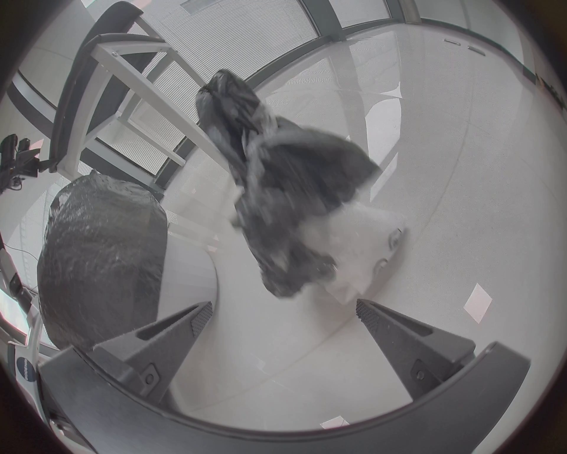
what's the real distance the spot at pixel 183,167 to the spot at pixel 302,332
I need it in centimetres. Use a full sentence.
The Euclidean distance from the spot at pixel 183,167 to the spot at pixel 302,332 measures 78.9 centimetres.

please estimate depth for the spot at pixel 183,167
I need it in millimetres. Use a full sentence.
The spot at pixel 183,167 appears at a camera distance of 615 millimetres.

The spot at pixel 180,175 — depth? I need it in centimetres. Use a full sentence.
The estimated depth of the spot at pixel 180,175 from the camera is 59.1 centimetres.

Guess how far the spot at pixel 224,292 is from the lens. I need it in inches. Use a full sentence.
From the lens, the spot at pixel 224,292 is about 9.1 inches away.

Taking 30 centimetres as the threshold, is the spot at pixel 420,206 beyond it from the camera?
No.

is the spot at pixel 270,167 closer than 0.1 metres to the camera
Yes.

